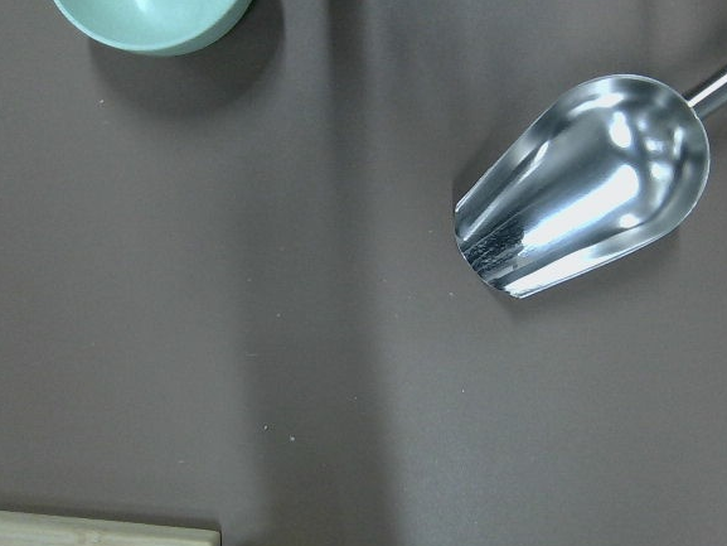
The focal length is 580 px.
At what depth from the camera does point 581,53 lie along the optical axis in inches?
14.27

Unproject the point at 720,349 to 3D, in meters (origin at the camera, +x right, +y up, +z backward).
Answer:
(0.221, -0.048, -0.355)

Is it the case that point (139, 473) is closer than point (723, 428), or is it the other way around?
point (723, 428)

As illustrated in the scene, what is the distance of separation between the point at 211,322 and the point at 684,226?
0.311 meters

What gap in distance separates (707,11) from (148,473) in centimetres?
47.0

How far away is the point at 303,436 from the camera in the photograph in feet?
1.278

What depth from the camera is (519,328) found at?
0.370m

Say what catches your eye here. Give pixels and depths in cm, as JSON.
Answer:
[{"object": "metal scoop", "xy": [578, 187], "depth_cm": 34.8}]

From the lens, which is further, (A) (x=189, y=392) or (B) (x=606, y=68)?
(A) (x=189, y=392)

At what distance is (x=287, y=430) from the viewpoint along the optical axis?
391 mm

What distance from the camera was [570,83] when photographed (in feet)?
1.193

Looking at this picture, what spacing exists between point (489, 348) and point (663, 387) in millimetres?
110

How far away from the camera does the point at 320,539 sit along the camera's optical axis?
0.389 metres

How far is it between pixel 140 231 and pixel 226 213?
0.201 feet

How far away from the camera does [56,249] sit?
40.9cm

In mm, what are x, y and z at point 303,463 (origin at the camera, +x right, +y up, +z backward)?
(-40, -127, -390)

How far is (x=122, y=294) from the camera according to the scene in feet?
1.323

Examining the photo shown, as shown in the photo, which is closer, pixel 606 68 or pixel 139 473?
pixel 606 68
